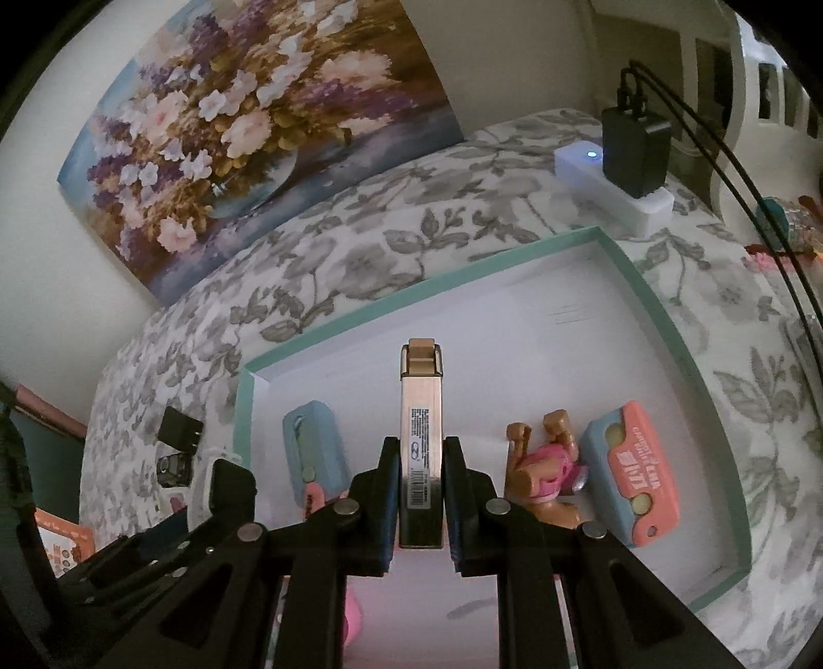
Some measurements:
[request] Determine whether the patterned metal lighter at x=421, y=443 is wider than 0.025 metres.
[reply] No
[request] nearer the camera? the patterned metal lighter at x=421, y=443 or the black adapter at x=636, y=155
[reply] patterned metal lighter
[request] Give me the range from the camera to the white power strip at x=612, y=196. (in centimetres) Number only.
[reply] 18.8
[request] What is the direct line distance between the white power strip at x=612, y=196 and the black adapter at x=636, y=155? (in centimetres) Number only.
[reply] 4.9
